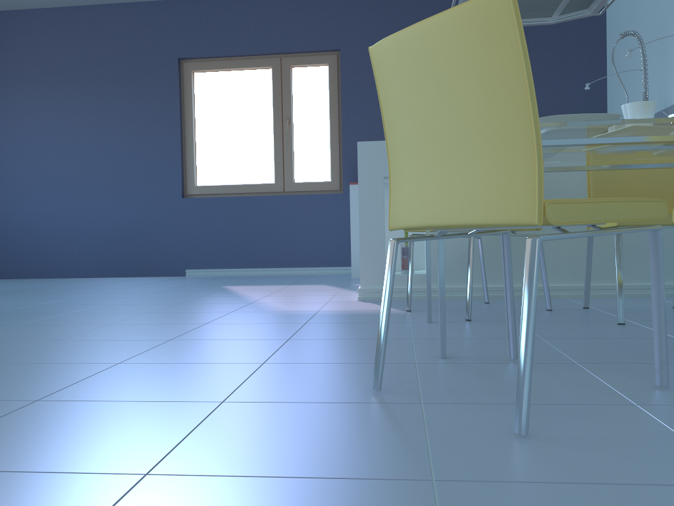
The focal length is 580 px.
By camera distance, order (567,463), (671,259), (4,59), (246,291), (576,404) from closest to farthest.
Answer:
1. (567,463)
2. (576,404)
3. (671,259)
4. (246,291)
5. (4,59)

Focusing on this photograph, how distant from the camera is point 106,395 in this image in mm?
1216

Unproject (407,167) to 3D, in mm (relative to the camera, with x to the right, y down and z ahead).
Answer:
(138, -169, 1147)

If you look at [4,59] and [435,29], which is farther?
[4,59]

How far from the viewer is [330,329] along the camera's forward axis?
204 cm

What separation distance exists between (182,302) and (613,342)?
2098 mm

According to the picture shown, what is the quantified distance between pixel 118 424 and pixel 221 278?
3976 millimetres

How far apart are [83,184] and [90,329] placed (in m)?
3.64

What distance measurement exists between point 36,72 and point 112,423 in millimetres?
5371

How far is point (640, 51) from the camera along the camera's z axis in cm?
424

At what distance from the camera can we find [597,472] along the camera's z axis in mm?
771

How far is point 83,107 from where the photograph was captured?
5374 mm

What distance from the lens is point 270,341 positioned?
71.6 inches

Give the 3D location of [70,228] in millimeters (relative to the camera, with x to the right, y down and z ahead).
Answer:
(-2472, -229, 5419)

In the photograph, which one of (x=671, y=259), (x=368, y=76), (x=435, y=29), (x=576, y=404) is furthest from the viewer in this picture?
(x=368, y=76)

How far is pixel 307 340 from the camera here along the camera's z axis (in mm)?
1828

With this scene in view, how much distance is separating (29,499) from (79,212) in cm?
514

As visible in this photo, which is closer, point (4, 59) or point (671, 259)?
point (671, 259)

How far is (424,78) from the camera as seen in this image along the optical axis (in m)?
1.05

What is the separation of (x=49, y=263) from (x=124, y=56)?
203cm

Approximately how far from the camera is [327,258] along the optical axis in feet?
17.0

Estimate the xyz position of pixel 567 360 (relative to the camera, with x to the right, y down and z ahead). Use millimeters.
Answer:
(576, 268, 1462)

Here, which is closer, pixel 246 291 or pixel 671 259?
pixel 671 259
